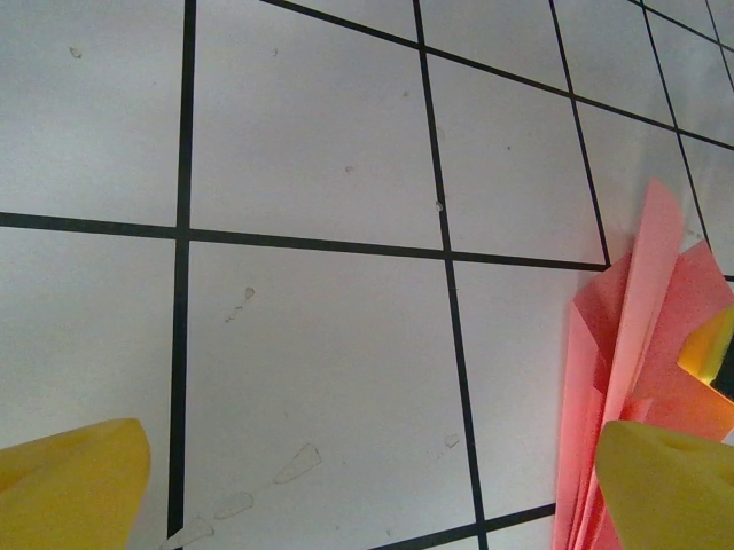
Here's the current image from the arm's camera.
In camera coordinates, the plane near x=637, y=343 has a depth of 22 centimeters.
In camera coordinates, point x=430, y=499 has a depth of 15 centimeters.
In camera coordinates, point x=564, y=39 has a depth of 26 centimeters.
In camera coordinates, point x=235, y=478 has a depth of 13 centimeters.
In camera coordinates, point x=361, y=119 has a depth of 18 centimeters.
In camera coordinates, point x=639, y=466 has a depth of 8 centimeters.
